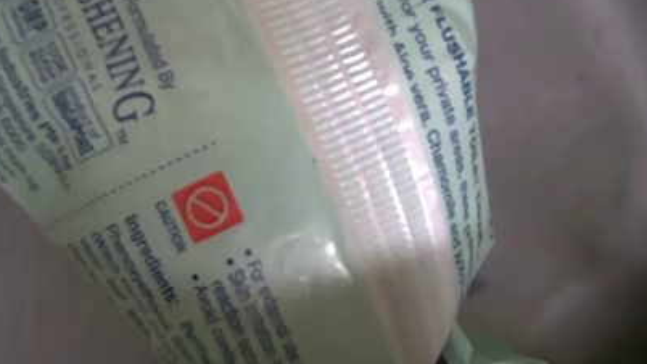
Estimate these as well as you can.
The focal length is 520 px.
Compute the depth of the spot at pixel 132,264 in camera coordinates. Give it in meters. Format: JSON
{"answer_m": 0.064}
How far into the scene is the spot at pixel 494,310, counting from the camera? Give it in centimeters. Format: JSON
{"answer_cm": 16.9}
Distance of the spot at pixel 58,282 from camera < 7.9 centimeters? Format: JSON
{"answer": false}
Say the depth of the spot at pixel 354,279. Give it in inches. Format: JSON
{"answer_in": 2.6}
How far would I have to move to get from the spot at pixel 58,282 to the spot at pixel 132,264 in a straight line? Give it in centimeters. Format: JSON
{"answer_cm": 5.4}
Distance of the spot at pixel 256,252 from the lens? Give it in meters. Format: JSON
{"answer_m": 0.064}
